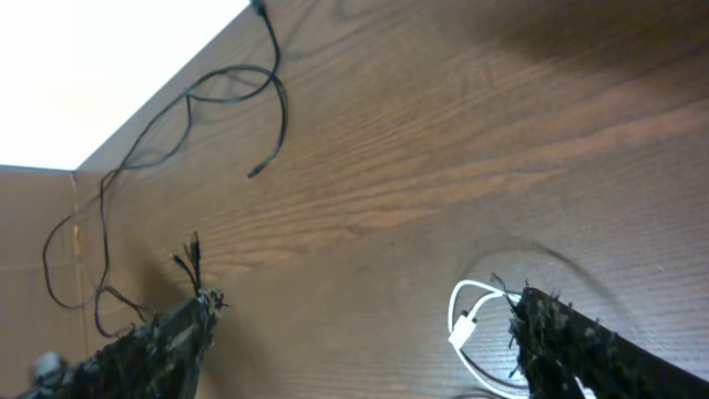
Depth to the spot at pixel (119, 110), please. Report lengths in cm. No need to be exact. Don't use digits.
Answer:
sixty-seven centimetres
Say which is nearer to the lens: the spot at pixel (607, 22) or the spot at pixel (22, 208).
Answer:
the spot at pixel (607, 22)
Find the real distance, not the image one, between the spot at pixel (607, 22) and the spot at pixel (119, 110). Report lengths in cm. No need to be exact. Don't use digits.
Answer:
seventy-five centimetres
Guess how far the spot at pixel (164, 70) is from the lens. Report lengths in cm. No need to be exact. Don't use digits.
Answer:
fifty-nine centimetres
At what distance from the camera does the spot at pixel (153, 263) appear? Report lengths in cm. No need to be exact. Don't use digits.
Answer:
sixty-two centimetres
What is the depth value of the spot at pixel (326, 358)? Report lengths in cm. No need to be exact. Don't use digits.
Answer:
forty centimetres
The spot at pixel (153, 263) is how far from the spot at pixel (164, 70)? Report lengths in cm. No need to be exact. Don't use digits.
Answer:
thirty-three centimetres
